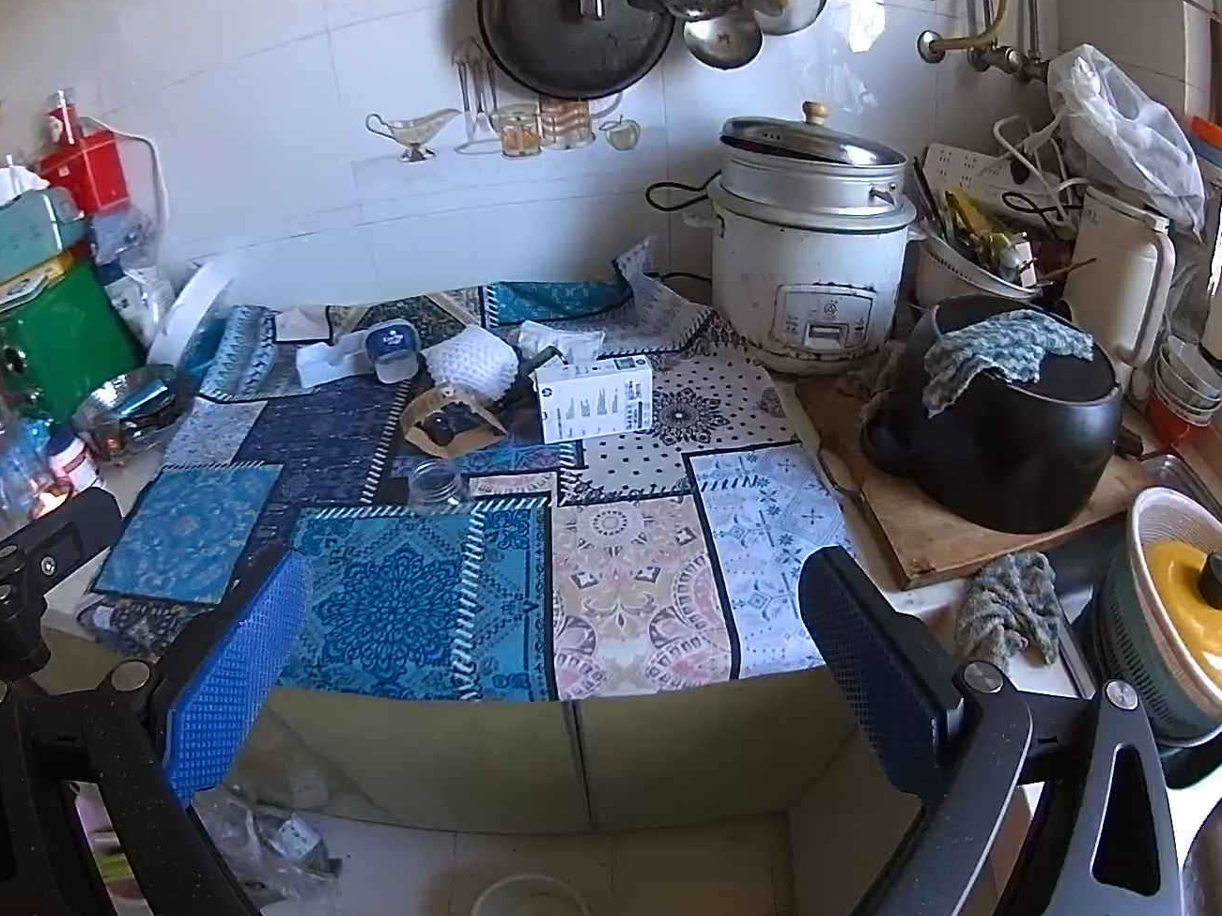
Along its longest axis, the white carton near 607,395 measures 11.1 cm.
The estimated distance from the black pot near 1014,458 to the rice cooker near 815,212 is 30.7 cm.
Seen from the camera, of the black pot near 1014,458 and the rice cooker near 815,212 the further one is the rice cooker.
